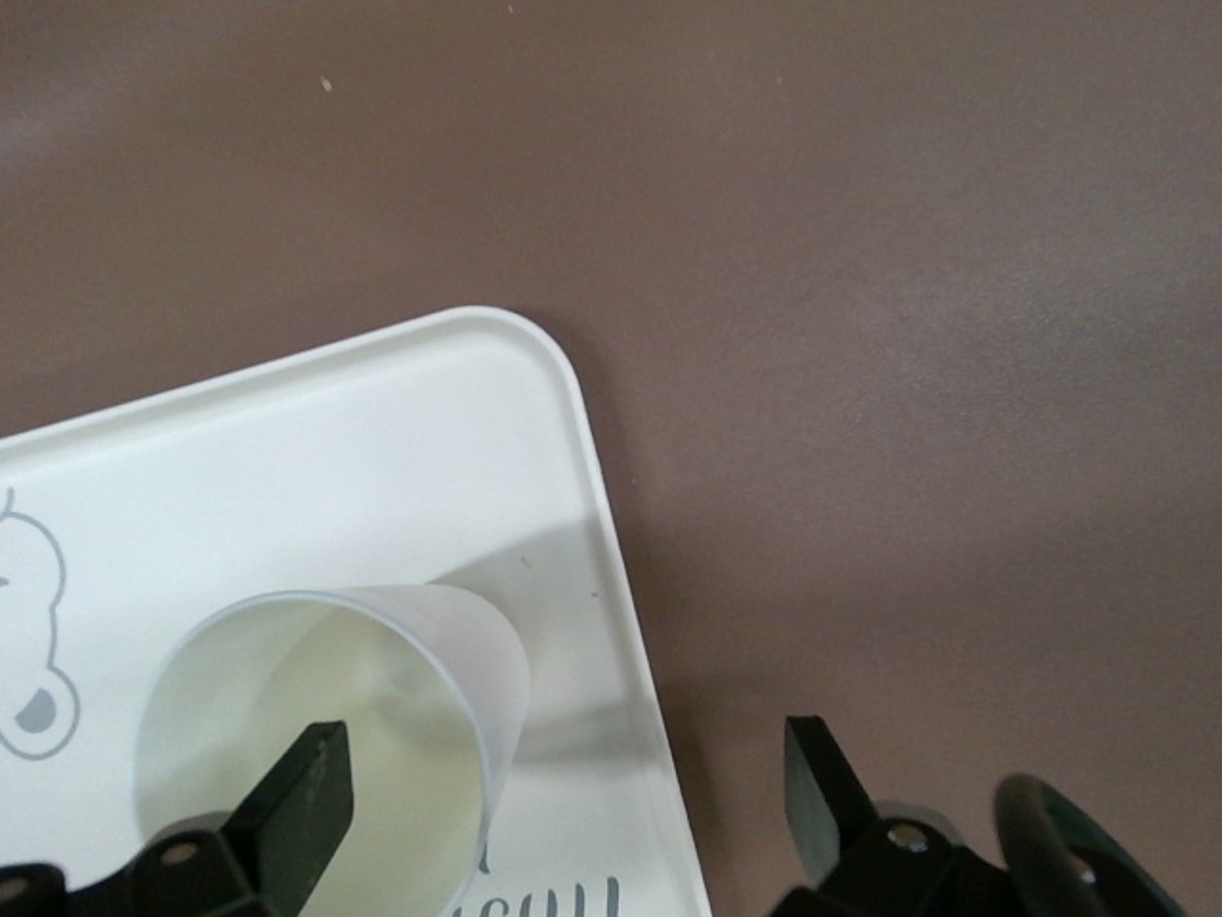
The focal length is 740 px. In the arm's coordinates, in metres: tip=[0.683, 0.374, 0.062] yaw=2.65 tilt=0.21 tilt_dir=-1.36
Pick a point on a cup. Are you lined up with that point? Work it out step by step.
Cup: pixel (455, 663)
Spot straight below the gripper: (604, 666)
Offset right in the picture ≈ -0.024 m
Offset up in the picture ≈ 0.015 m
Picture right, in the arm's axes = (cos(yaw), sin(yaw)) = (cos(2.65), sin(2.65)) = (-0.882, 0.472)
Picture up, in the arm's axes = (-sin(yaw), cos(yaw)) = (-0.472, -0.882)
Move = offset right · picture right + offset up · picture up = -0.024 · (-0.882, 0.472) + 0.015 · (-0.472, -0.882) = (0.014, -0.025) m
Target = tip + move = (0.683, 0.374) + (0.014, -0.025) = (0.697, 0.349) m
Distance to move = √(0.014² + (-0.025)²) = 0.029 m
Lined up (within 0.02 m)? 0.029 ≥ 0.02, so no
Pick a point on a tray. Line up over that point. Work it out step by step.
Tray: pixel (417, 449)
Spot straight below the gripper: (604, 666)
Offset right in the picture ≈ -0.059 m
Offset up in the picture ≈ 0.066 m
Picture right, in the arm's axes = (cos(yaw), sin(yaw)) = (cos(2.65), sin(2.65)) = (-0.882, 0.472)
Picture up, in the arm's axes = (-sin(yaw), cos(yaw)) = (-0.472, -0.882)
Move = offset right · picture right + offset up · picture up = -0.059 · (-0.882, 0.472) + 0.066 · (-0.472, -0.882) = (0.021, -0.086) m
Target = tip + move = (0.683, 0.374) + (0.021, -0.086) = (0.704, 0.288) m
Distance to move = √(0.021² + (-0.086)²) = 0.089 m
Lined up to begin with (within 0.02 m)? 0.089 ≥ 0.02, so no
